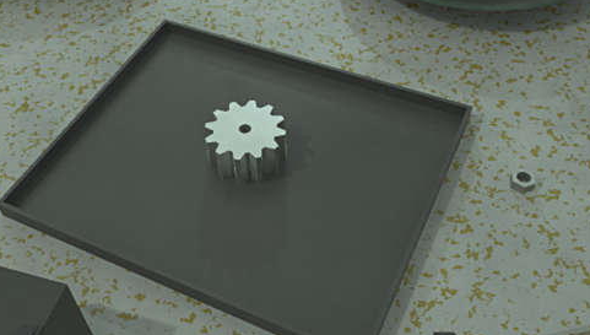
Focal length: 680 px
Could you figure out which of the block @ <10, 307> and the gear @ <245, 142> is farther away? gear
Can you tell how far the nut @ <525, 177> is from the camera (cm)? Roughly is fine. 41
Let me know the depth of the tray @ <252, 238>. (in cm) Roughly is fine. 38
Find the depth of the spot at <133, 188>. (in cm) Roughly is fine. 41
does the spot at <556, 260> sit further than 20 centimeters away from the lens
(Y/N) Y.
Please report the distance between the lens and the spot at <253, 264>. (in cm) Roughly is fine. 37
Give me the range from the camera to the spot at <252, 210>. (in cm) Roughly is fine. 40
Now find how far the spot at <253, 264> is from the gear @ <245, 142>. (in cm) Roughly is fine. 7
